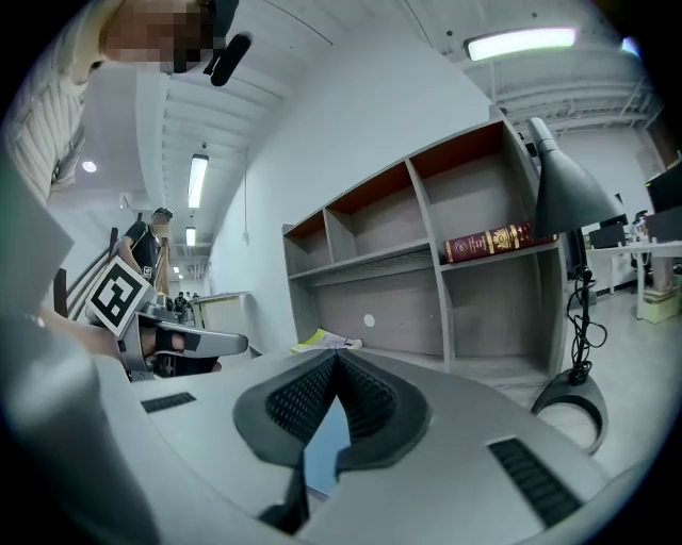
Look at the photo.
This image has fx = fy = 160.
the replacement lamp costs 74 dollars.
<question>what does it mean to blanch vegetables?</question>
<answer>boil briefly, then cool in ice water</answer>
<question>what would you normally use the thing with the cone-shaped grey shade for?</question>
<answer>it's a desk lamp, so it's normally used to light up a work area.</answer>
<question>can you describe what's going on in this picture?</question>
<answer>a grey gripper points toward a mostly empty shelf unit with a thick dark red book on it, and a grey lamp stands to the right. on the left there's a person close to the camera, a black and white square marker, and someone else further back. the room is bright, with white walls and long ceiling lights.</answer>
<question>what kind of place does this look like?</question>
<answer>it looks like an indoor office or lab space with white walls and long ceiling lights.</answer>
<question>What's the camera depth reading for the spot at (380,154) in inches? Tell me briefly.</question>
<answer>The camera is 21.5 inches from the spot at (380,154).</answer>
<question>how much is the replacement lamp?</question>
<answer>the replacement lamp costs 74 dollars.</answer>
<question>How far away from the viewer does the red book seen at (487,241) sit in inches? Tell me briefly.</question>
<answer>About 9.1 inches.</answer>
